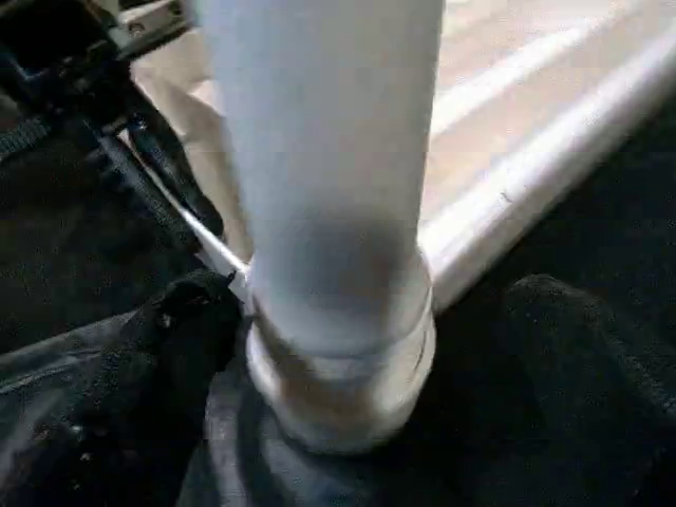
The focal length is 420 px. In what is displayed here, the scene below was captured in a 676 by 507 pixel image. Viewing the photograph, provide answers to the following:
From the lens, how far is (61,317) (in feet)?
0.647

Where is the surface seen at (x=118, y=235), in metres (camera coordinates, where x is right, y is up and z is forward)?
(-0.123, 0.013, 0.231)

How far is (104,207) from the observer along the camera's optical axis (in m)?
0.246

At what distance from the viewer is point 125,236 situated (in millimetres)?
230

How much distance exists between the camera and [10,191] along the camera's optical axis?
25.7cm

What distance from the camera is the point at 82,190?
0.257 meters

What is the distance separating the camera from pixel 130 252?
222mm

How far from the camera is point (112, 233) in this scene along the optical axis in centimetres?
23.2

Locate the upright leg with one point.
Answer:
(329, 211)

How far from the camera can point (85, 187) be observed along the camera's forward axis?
10.18 inches

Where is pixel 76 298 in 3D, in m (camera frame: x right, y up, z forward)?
(-0.131, -0.021, 0.205)
